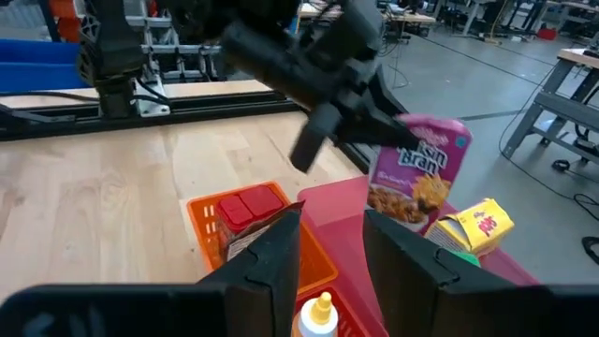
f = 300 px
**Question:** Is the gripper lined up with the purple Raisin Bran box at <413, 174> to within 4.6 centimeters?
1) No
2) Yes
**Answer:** 1)

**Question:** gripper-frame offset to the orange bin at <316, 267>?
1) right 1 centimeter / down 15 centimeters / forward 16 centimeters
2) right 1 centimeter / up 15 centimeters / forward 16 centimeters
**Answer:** 1)

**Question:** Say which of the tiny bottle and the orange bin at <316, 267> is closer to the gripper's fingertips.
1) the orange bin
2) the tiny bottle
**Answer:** 2)

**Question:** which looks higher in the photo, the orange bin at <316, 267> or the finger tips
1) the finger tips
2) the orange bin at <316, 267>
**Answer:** 1)

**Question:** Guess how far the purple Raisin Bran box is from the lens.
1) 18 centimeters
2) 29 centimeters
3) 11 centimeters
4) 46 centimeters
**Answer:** 2)

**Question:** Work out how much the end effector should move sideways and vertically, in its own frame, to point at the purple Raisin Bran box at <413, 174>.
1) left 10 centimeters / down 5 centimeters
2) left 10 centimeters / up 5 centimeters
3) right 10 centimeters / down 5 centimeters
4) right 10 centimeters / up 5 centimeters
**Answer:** 3)

